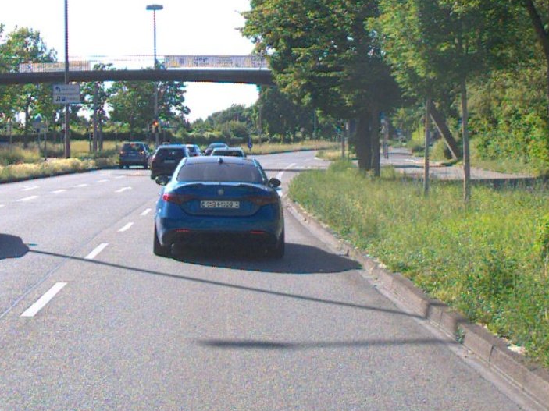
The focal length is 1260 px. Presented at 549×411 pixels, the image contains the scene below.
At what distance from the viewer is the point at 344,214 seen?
72.8 feet

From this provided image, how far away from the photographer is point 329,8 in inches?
1722

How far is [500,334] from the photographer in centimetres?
986

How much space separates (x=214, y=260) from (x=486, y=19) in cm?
1002

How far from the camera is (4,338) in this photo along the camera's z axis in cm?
1026

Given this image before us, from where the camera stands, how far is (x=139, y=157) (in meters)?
76.8

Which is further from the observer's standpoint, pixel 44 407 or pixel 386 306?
pixel 386 306

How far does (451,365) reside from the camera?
9.35 meters

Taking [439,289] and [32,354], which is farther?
[439,289]

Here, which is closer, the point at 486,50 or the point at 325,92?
the point at 486,50

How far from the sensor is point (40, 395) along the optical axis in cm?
797

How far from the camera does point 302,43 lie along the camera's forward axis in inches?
2023

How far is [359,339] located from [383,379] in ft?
6.32

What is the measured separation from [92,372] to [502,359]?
3.02 metres

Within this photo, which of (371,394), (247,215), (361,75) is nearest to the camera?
(371,394)

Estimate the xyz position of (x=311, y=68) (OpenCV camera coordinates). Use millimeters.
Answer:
(1515, -5432, 52187)

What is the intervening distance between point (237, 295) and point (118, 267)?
310cm

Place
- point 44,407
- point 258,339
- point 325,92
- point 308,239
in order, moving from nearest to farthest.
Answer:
point 44,407
point 258,339
point 308,239
point 325,92

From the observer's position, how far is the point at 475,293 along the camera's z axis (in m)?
11.5

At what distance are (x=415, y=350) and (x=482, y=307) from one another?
98 centimetres

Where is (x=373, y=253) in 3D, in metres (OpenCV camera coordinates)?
(1.36, 0.62, 17.42)

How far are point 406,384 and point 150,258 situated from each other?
963cm

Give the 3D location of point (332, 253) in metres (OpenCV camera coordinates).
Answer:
(0.87, 0.68, 19.13)
